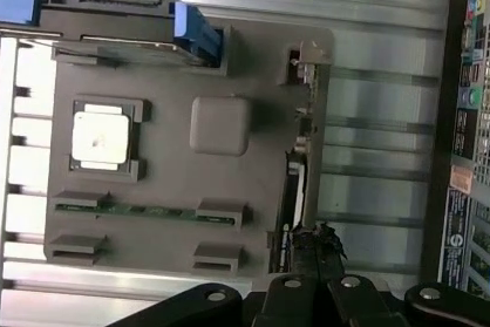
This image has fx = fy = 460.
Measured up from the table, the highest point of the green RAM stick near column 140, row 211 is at 3 cm.
